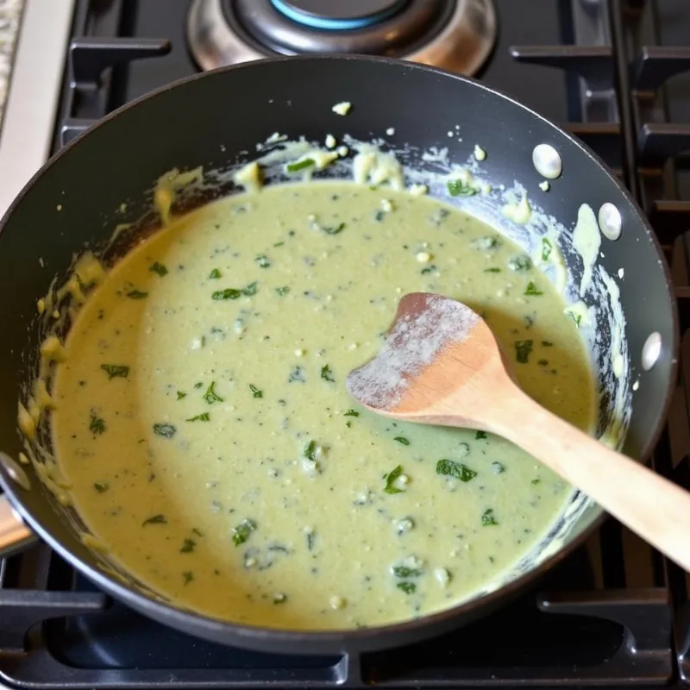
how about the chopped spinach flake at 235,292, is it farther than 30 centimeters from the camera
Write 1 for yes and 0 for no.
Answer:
1
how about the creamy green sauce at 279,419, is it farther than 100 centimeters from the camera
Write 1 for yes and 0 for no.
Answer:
0
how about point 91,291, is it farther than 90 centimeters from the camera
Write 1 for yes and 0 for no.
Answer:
0
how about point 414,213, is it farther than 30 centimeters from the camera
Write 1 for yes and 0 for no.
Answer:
1
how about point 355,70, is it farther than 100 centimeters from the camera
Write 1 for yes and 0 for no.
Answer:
0
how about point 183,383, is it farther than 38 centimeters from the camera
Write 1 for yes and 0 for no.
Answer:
1
